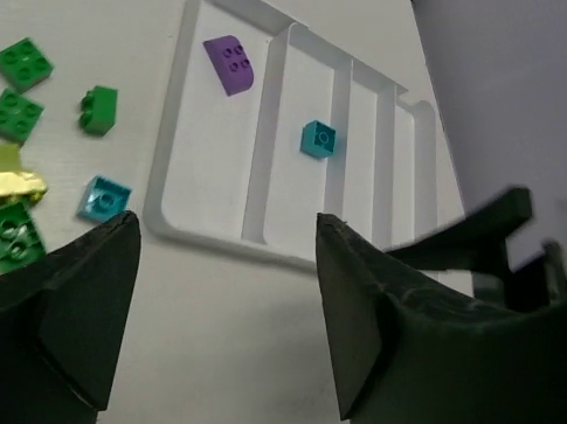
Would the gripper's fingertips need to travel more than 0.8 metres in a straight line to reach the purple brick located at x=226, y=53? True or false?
false

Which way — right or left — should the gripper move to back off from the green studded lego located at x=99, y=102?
right

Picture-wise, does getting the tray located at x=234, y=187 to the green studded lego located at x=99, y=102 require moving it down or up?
up

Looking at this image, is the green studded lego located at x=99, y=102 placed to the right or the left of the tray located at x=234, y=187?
left

